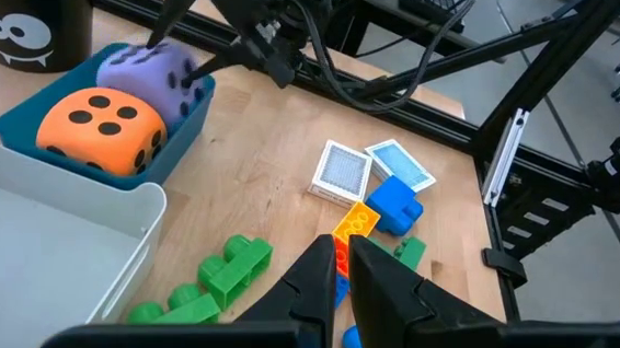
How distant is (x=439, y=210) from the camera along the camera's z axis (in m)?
0.49

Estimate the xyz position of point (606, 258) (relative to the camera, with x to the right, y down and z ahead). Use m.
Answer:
(1.693, 0.486, 2.014)

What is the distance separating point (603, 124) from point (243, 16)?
12.766 feet

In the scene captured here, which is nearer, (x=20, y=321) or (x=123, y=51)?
(x=20, y=321)

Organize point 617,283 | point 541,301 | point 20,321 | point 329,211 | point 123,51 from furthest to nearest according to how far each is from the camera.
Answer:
1. point 617,283
2. point 541,301
3. point 329,211
4. point 123,51
5. point 20,321

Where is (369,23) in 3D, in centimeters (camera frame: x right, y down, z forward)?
(14.5, -36.6, 87.4)

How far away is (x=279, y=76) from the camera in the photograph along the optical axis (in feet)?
1.13

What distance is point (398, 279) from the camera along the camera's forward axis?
73 millimetres

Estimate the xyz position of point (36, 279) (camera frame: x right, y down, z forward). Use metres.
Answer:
(-0.213, 0.082, 0.269)

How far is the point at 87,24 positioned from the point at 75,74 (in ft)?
0.42

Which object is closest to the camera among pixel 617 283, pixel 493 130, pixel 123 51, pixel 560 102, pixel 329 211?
pixel 123 51

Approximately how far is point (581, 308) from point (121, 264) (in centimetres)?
209.1

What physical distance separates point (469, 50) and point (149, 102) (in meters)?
0.43

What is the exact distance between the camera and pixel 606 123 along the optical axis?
125.57 inches

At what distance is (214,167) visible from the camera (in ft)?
1.35

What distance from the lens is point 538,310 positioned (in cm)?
158.6

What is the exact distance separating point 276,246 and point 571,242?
2.28 metres

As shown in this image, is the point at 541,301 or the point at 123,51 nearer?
the point at 123,51

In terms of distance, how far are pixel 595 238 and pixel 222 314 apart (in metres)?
2.57

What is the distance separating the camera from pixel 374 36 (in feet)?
2.97

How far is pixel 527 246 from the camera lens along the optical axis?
2.285 ft

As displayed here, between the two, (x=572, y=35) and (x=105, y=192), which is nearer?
(x=105, y=192)

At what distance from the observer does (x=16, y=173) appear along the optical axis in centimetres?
29.0
